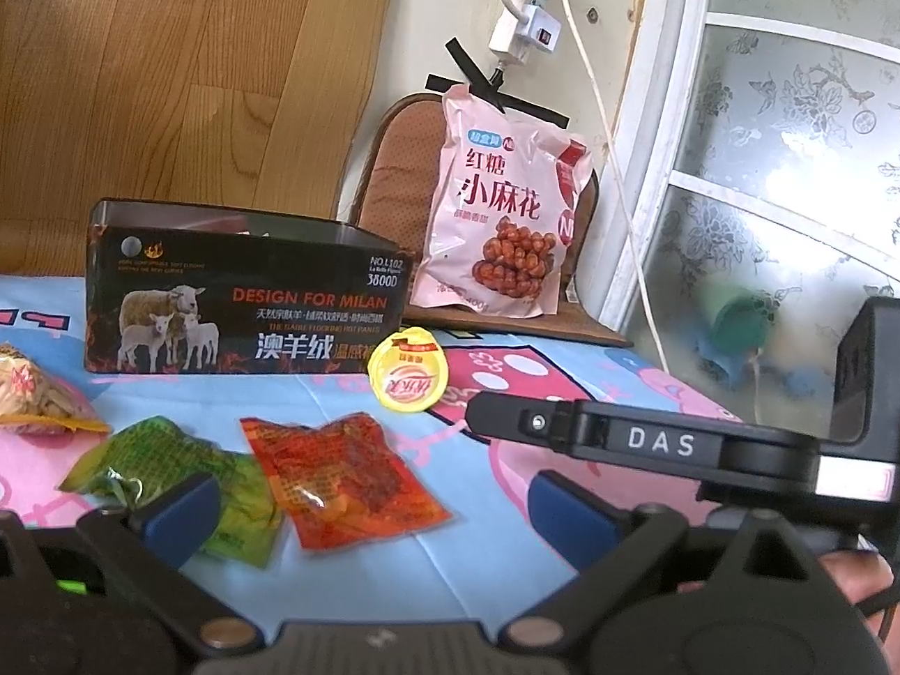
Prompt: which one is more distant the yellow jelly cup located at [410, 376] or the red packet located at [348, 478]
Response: yellow jelly cup

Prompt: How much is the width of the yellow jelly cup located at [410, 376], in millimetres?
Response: 47

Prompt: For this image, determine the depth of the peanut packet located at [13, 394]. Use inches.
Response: 6.9

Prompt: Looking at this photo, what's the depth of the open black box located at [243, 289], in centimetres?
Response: 27.9

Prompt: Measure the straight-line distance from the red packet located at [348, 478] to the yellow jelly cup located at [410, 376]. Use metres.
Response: 0.098

